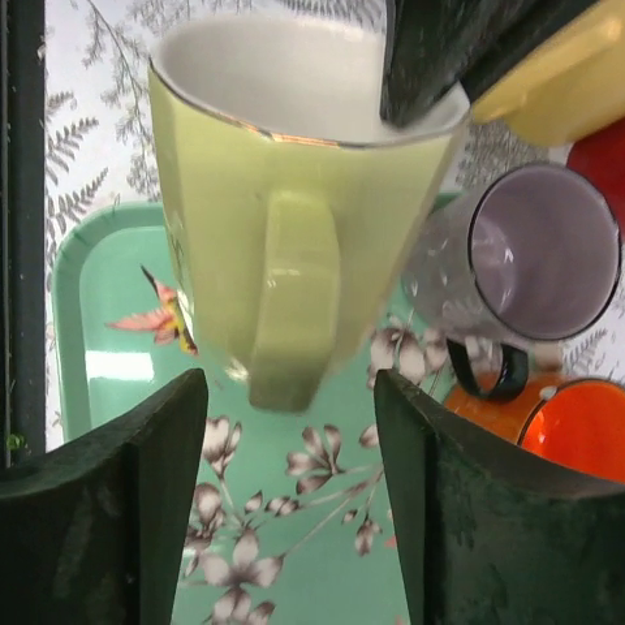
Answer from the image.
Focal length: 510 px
A laser rangefinder at the camera fires one pulse that strikes both the black handle and the pale yellow-green ceramic mug at (297, 201). Does the reflection off the black handle come back later?
yes
A puck slides from the black handle horizontally toward the right border of the image. Will it go over the image's central vertical line?
no
If a wiper moved leftward across the whole photo, which would it pass later, the pale yellow-green ceramic mug at (297, 201) or the black handle?
the pale yellow-green ceramic mug
If you tore the picture into two strips with a vertical tear separating the pale yellow-green ceramic mug at (297, 201) from the orange mug at (583, 423), which strip would the orange mug at (583, 423) be on, the right or left strip?
right
With depth measured from the camera, does `depth(the pale yellow-green ceramic mug at (297, 201)) > depth(the black handle)` hold?
no
Suppose the wrist-camera picture is spun 180 degrees. Of the black handle or the pale yellow-green ceramic mug at (297, 201), which ends up closer to the image's top?
the black handle
